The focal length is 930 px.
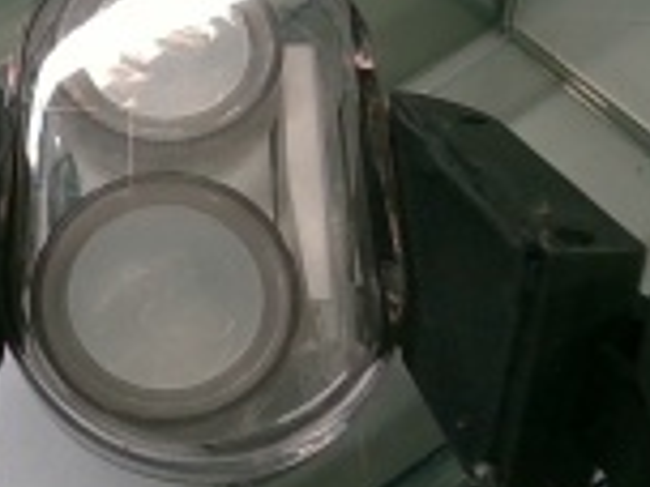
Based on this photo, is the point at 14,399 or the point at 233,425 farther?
the point at 14,399

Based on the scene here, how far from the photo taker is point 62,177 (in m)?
0.085

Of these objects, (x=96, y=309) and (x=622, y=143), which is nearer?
(x=96, y=309)

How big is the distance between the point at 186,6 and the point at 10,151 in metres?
0.023

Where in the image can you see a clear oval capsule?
(207, 202)

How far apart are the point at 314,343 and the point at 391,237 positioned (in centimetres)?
1.7

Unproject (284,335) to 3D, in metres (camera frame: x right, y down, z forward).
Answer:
(-0.004, 0.008, 0.081)

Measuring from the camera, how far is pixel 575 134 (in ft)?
0.576

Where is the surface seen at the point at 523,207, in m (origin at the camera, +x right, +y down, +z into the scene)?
(0.016, -0.003, 0.082)

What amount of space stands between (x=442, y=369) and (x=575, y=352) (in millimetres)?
14

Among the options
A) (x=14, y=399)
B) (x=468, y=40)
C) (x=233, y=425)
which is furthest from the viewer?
(x=468, y=40)

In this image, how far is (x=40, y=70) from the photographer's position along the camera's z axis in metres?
0.088

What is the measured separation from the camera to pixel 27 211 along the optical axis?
0.084m

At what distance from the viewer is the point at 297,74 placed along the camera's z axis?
0.302 feet

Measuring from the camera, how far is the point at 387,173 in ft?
0.318

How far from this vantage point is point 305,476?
0.149 meters

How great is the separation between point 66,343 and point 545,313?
0.128ft

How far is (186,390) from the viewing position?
0.079 m
